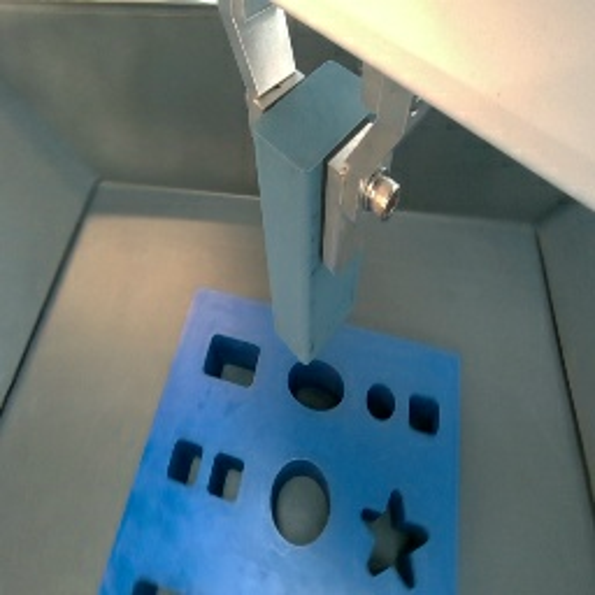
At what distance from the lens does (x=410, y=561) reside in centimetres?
24.1

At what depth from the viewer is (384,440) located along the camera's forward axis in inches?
10.61

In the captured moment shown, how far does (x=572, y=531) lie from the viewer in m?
0.286

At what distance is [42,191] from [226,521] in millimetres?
343

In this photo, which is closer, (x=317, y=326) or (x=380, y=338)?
(x=317, y=326)

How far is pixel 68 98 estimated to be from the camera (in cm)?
39.3

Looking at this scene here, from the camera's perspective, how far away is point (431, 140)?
35.7 centimetres

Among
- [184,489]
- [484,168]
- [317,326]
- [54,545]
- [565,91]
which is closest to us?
[565,91]

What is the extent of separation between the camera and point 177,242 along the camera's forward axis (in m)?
0.409

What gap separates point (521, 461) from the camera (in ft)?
1.008

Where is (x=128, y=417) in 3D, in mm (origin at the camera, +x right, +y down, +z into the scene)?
(-150, 84, 335)

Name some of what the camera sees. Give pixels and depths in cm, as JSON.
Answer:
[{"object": "dark-blue board", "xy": [352, 456], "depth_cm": 26.6}, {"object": "bar", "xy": [303, 256], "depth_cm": 14.2}]

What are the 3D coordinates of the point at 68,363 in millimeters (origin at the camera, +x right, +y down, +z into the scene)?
(-220, 50, 356)

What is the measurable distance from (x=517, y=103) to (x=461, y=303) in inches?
12.99

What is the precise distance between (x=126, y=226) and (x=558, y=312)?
46.3cm

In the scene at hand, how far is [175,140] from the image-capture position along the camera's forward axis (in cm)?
40.6

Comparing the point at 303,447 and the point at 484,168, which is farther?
the point at 484,168

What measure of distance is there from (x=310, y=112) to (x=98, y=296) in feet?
1.110
